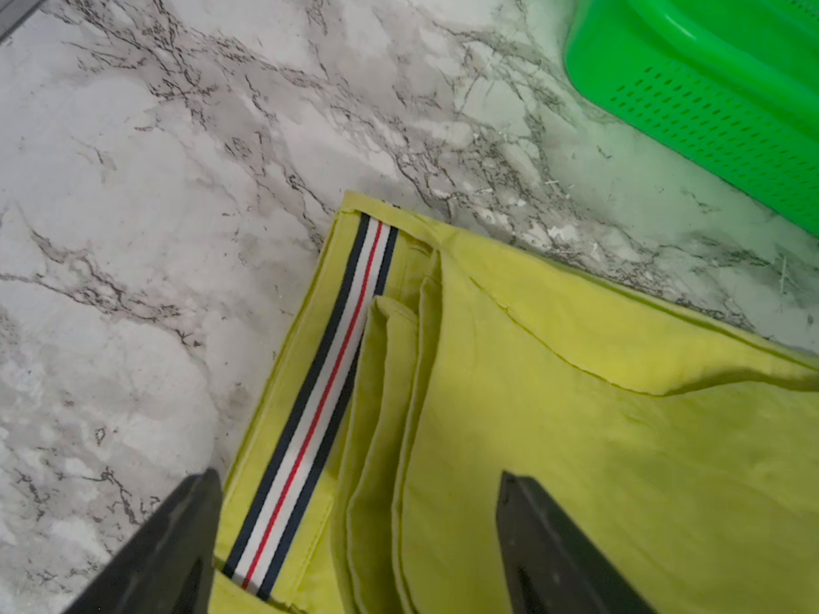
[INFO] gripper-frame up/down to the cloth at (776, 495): 11.0 cm down
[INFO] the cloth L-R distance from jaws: 20.3 cm right
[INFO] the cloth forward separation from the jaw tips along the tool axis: 7.6 cm
